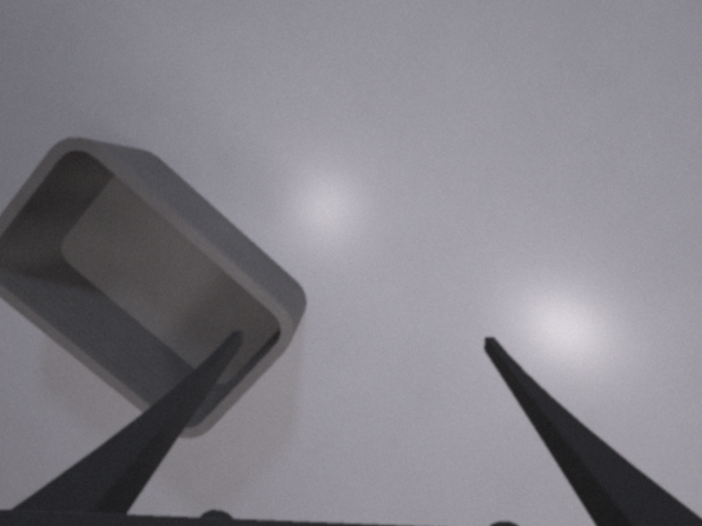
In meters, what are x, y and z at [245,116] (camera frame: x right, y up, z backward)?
(-0.056, 0.077, -0.209)

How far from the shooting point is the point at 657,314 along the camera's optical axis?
22.2 centimetres

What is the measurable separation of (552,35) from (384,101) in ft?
0.292

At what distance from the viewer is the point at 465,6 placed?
0.646 ft

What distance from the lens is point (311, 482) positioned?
0.246 meters

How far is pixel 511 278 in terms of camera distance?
0.221 metres

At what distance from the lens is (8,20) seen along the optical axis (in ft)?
0.665

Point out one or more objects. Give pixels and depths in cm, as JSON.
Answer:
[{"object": "tray", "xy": [141, 276], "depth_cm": 22.2}]

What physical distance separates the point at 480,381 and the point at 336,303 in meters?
0.096

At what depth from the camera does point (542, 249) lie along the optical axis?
217mm

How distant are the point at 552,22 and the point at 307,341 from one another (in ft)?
0.691

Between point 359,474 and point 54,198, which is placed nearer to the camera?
point 54,198

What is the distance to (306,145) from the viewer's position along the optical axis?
0.211 m

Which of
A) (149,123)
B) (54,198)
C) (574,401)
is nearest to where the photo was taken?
(54,198)

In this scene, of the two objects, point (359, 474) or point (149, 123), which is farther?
point (359, 474)

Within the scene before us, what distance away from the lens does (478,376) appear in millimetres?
231

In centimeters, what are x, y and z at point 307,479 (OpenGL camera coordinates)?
(-2.7, -13.5, -24.6)

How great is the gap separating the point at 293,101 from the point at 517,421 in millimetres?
223
